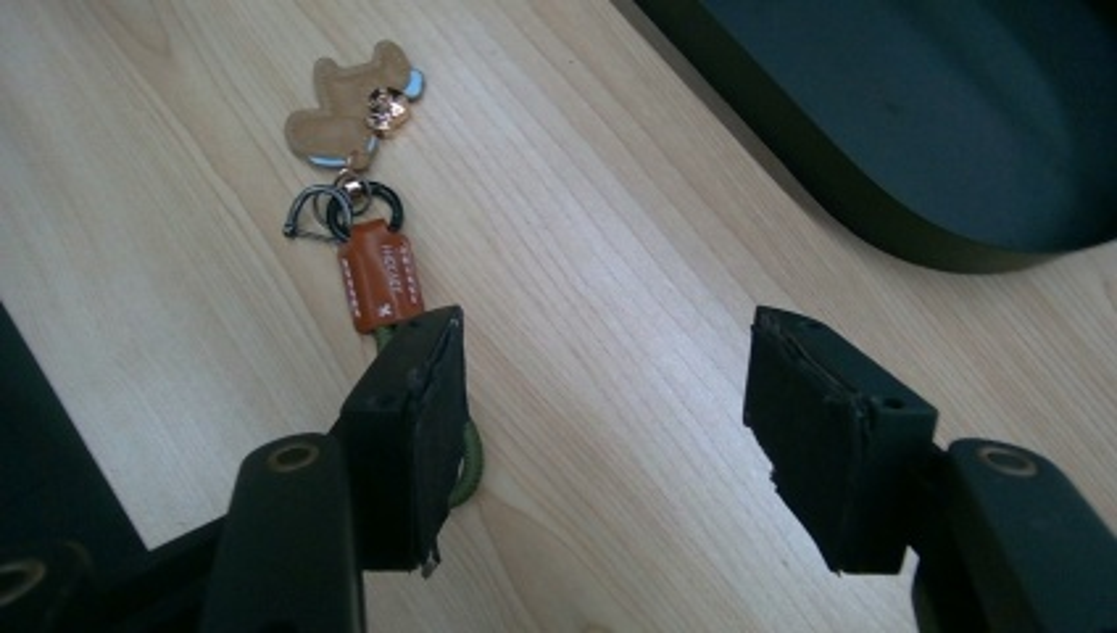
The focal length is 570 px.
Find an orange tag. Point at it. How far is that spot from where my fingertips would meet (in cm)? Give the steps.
Where the fingertips would meet: at (602, 360), depth ≈ 11.2 cm
Orange tag: at (375, 257), depth ≈ 19.9 cm
Ahead = object depth − fingertip depth = 19.9 − 11.2 = 8.7 cm
Right of the fingertips ≈ -7.2 cm
Down from the fingertips ≈ -2.9 cm
Straight-line distance = √(ahead² + right² + down²) = √(8.7² + (-7.2)² + (-2.9)²) = 11.7 cm
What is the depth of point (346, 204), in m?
0.210
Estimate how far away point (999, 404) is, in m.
0.205
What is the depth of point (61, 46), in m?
0.228
